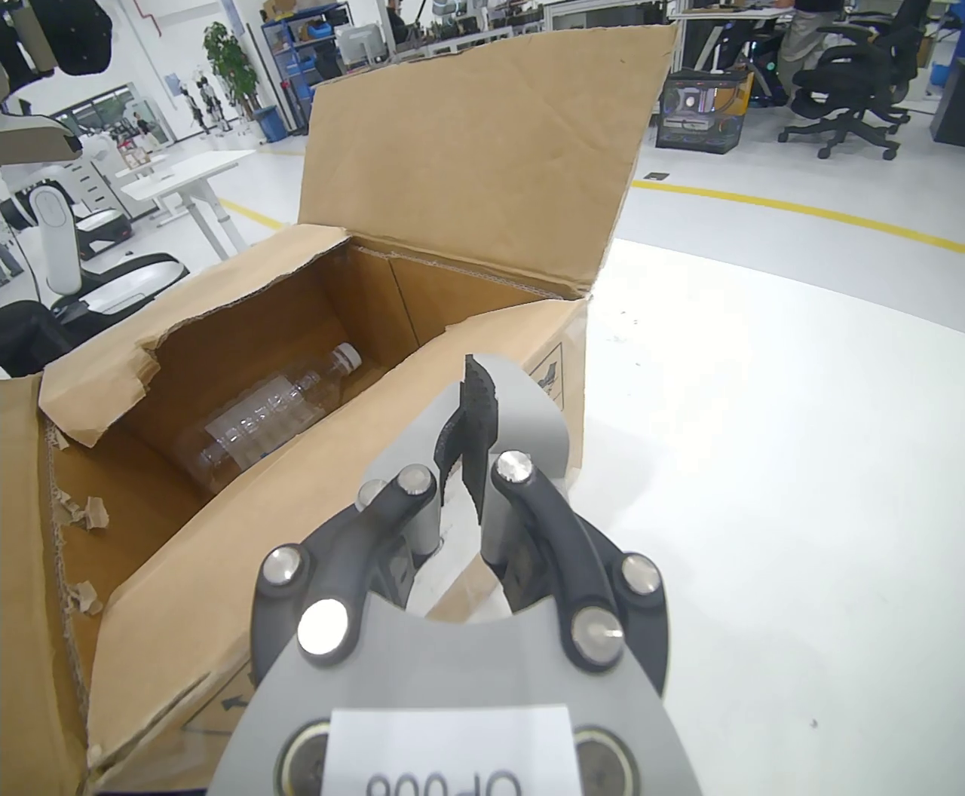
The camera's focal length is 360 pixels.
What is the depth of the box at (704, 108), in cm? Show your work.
Real span: about 43.1 cm
Edges: (700, 150), (709, 72)
Span in the image = sqrt((709 - 700)^2 + (150 - 72)^2) = 79 px
Distance = focal length * real span / span in the image = 360 * 43.1 / 79 = 196.4 cm
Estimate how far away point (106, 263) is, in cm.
278.0
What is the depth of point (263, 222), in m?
2.816
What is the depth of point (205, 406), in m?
0.319
